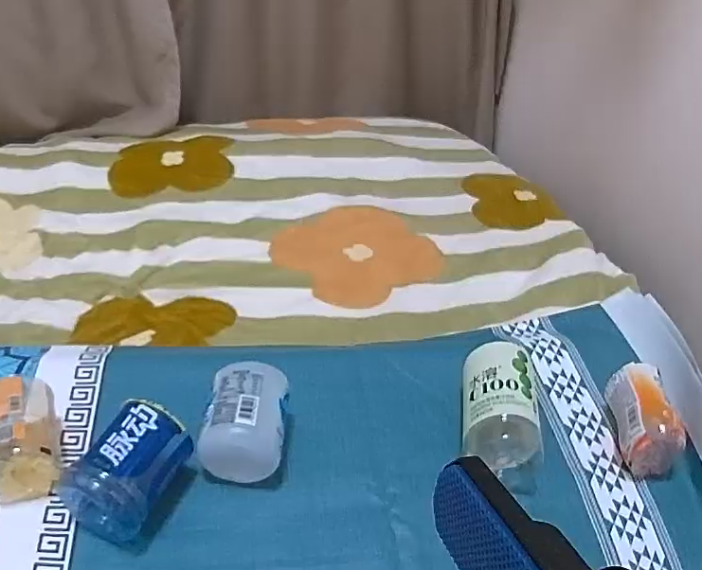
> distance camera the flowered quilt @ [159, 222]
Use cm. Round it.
101 cm
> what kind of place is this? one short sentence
It looks like a bedroom, with a bed in front of a curtain.
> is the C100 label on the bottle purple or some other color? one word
Green
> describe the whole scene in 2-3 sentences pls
Several plastic bottles lie in a row on a teal cloth with white patterned bands. Behind them is a striped fabric with large flowers, and a beige-brown curtain hangs at the back next to a plain wall. Part of a blue and black gripper shows at the bottom edge.
